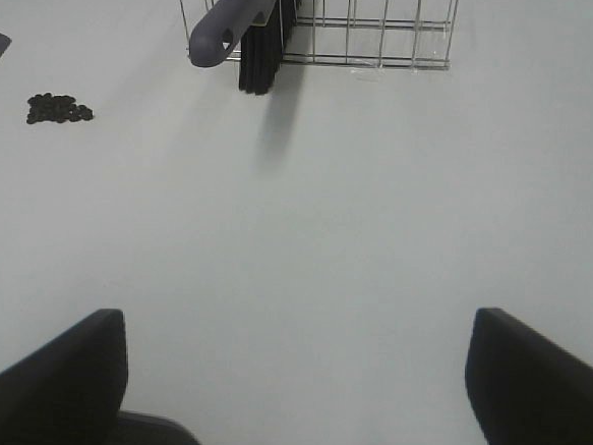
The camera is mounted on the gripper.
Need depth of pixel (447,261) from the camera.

16.0 in

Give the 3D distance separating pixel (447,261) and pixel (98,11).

21.2 in

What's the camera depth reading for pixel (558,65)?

21.8 in

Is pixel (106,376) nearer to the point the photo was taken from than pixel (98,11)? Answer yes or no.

yes

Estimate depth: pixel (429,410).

13.3 in

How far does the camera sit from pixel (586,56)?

22.1 in

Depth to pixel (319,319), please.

14.9 in

